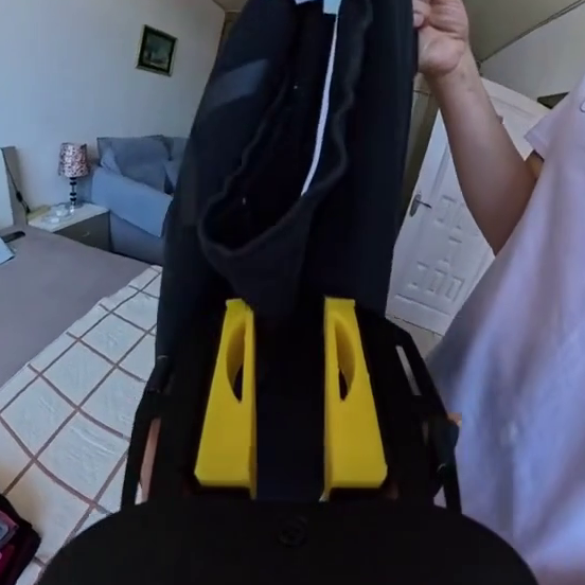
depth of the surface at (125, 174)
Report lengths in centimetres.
about 210.5 centimetres
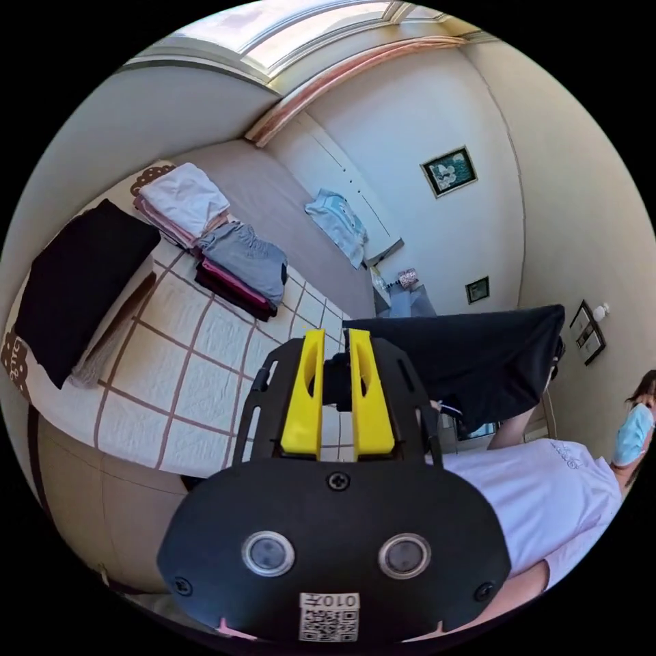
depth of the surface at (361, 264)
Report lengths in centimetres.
about 204.9 centimetres
